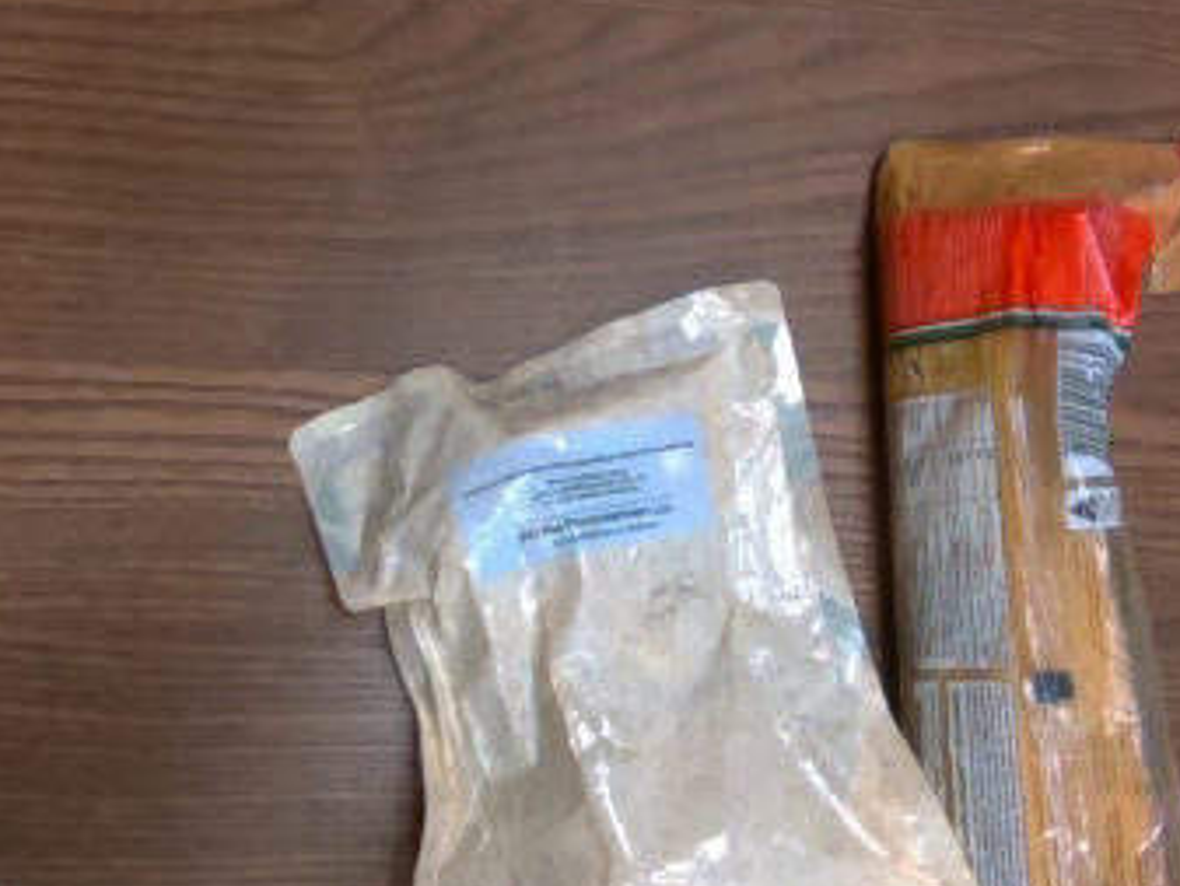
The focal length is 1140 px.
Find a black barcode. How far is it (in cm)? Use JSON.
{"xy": [1083, 348], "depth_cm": 30.9}
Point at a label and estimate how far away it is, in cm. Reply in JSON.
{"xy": [593, 488], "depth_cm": 30.7}
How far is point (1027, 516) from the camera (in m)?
0.31
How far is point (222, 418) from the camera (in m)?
0.32
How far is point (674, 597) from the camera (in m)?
0.32
